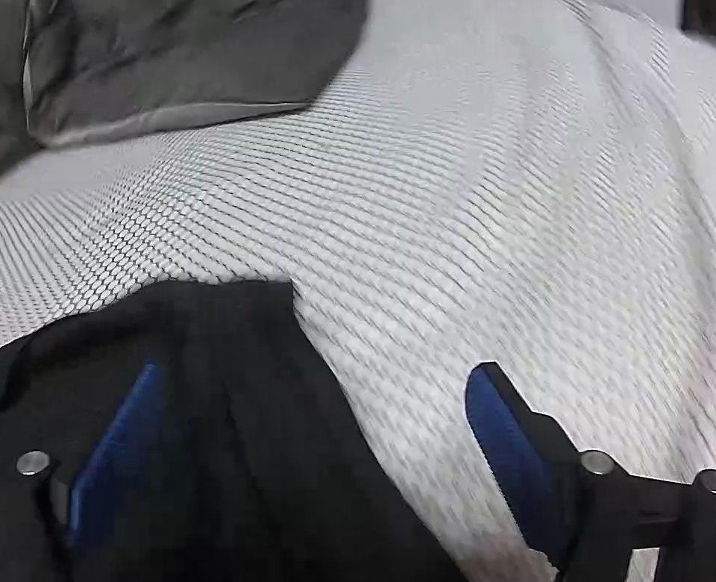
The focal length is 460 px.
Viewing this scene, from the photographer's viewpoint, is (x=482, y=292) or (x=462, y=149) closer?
(x=482, y=292)

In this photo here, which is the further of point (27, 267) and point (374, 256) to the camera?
point (27, 267)

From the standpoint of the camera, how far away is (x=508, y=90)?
0.34 meters

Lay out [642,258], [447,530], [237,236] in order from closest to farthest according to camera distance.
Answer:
[447,530], [642,258], [237,236]

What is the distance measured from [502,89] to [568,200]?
0.513 feet

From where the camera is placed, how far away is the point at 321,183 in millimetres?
313

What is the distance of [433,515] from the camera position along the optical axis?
15.3 centimetres

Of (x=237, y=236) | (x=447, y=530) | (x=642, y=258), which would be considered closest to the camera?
(x=447, y=530)

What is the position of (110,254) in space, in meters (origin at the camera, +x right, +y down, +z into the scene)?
(-0.196, -0.026, 0.325)

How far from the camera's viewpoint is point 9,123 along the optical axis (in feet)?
1.71

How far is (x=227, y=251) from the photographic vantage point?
291 mm

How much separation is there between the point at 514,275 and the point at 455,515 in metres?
0.12

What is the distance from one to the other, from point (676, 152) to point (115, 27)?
0.81 m

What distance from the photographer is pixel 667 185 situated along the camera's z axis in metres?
0.23

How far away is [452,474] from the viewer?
0.16 m

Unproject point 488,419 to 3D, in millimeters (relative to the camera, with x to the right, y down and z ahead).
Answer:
(32, 32, 106)

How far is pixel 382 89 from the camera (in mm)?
398

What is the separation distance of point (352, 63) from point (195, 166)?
0.701 feet

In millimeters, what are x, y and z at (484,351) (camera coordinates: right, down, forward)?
(56, 27, 196)

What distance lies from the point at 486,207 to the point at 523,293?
0.07m

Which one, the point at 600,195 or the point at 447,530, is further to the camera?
the point at 600,195

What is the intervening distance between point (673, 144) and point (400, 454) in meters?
0.27

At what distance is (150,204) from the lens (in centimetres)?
36.0
